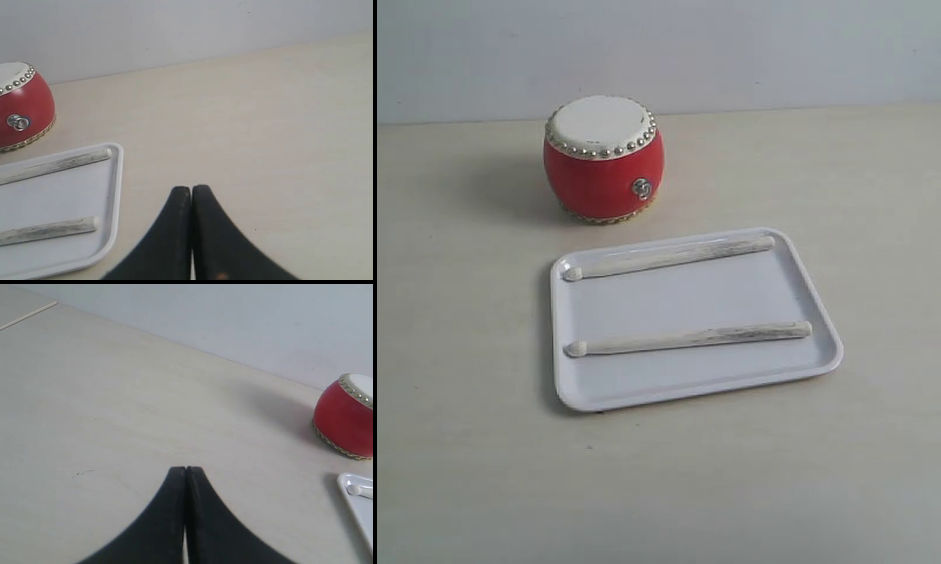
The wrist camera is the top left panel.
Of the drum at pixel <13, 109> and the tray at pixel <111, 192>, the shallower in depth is the tray.
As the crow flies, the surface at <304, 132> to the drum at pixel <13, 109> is 40.6 centimeters.
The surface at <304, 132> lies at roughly 42.3 centimeters from the camera.
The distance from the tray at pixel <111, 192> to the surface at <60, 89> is 36.5 centimeters.
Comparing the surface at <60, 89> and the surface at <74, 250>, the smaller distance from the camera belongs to the surface at <74, 250>.
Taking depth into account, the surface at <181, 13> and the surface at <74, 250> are 44.3 centimeters apart.
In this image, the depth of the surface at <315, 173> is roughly 36.4 centimeters.
